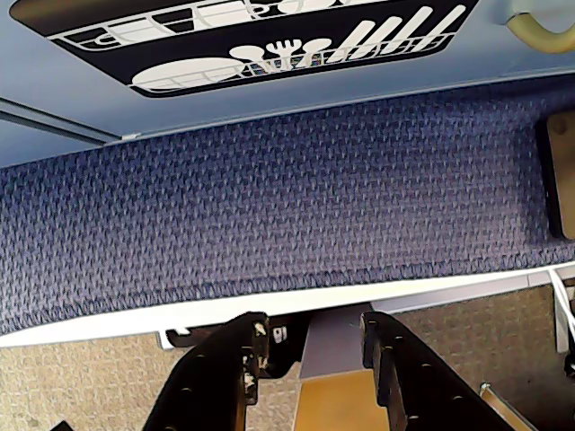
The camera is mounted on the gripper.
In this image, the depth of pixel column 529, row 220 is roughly 0.335 m.
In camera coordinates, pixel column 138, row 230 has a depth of 0.338 m.
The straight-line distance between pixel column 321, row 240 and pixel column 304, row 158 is 0.047 m.
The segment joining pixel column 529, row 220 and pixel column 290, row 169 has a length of 0.141 m.
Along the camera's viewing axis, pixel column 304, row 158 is 0.331 m out.
